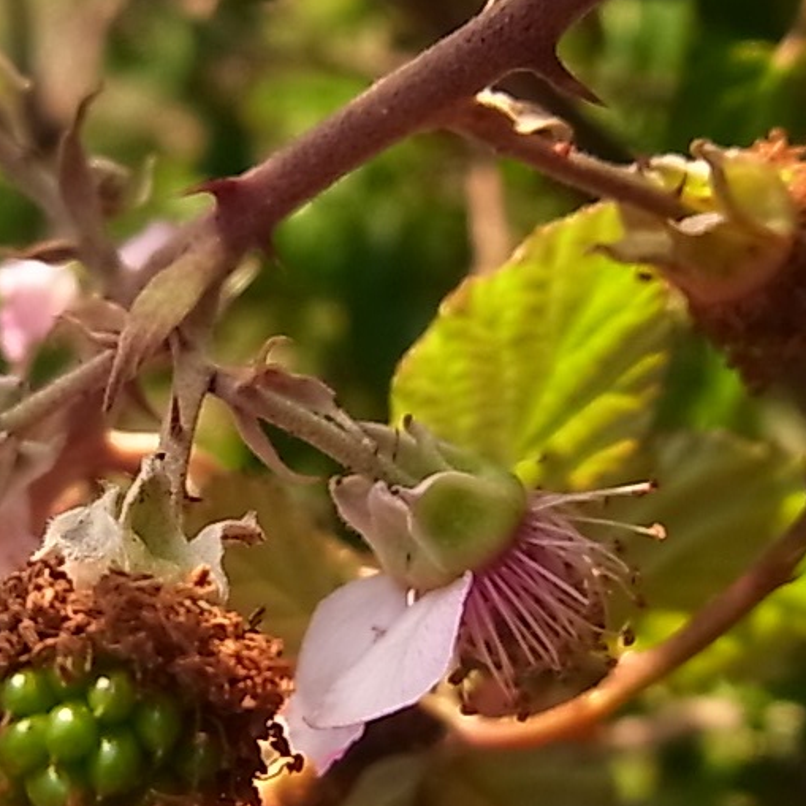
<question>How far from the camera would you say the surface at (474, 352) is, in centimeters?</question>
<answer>That's 13.9 centimeters.</answer>
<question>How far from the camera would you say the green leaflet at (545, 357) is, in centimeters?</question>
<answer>That's 14.0 centimeters.</answer>
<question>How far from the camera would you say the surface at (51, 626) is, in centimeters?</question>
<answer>That's 11.3 centimeters.</answer>
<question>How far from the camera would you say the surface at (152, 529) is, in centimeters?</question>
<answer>That's 11.5 centimeters.</answer>
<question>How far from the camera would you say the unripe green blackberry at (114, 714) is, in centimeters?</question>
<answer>That's 11.2 centimeters.</answer>
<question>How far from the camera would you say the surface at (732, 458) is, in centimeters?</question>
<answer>That's 14.3 centimeters.</answer>
